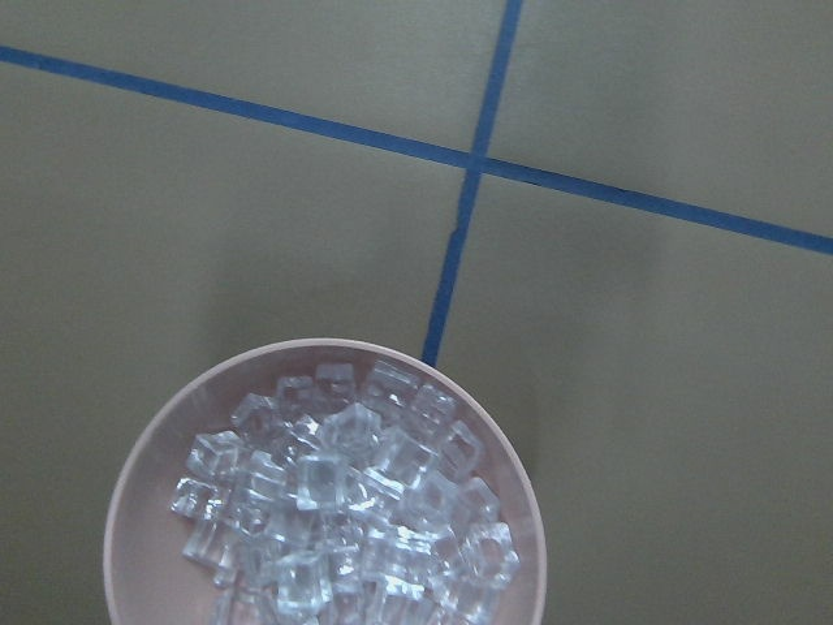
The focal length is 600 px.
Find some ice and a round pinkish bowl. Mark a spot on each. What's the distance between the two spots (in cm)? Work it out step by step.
Ice: pixel (215, 456), depth ≈ 32.4 cm
Round pinkish bowl: pixel (154, 586), depth ≈ 30.5 cm
Difference across the image ≈ 6.7 cm
Depth difference = 32.4 - 30.5 = 1.9 cm
Total distance = √(difference across the image² + depth difference²) = √(6.7² + 1.9²) = 7.0 cm
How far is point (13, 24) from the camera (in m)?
0.393
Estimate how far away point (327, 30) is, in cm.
38.8
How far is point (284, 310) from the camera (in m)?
0.378
